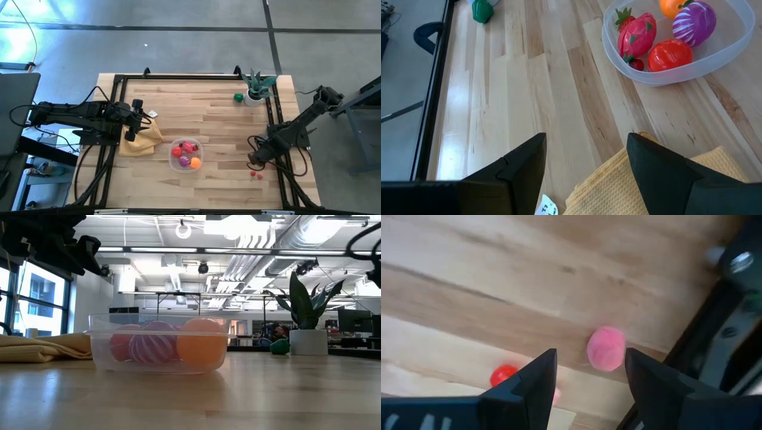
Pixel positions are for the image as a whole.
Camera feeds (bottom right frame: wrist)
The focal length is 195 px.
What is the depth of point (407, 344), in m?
0.162
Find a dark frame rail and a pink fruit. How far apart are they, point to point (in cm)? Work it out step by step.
Dark frame rail: at (714, 343), depth ≈ 13.6 cm
Pink fruit: at (606, 348), depth ≈ 15.4 cm
Gap across the image ≈ 7.4 cm
Depth gap = 15.4 − 13.6 = 1.8 cm
Total distance = √(gap across the image² + depth gap²) = √(7.4² + 1.8²) = 7.6 cm
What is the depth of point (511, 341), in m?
0.164
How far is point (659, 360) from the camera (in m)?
0.176
